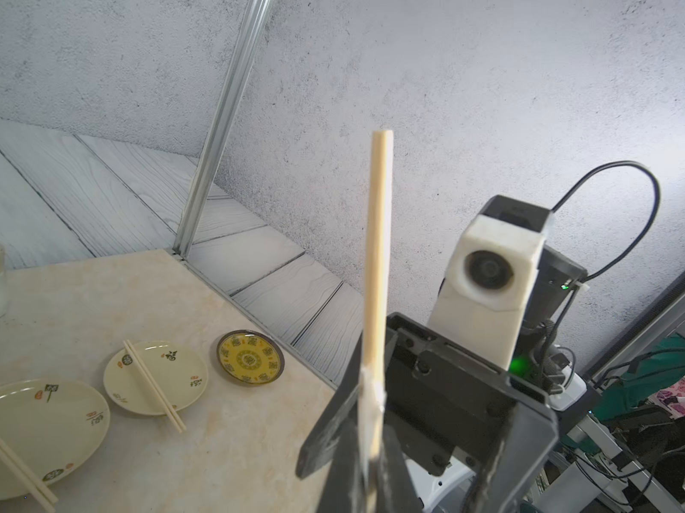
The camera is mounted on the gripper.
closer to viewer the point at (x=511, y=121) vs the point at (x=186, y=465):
the point at (x=186, y=465)
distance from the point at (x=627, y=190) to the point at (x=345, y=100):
0.579 metres
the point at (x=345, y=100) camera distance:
0.668 metres
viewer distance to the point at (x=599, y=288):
0.538 metres
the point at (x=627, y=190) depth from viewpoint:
0.500 metres
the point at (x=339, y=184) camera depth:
0.705 metres
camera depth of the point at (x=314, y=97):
0.694 metres
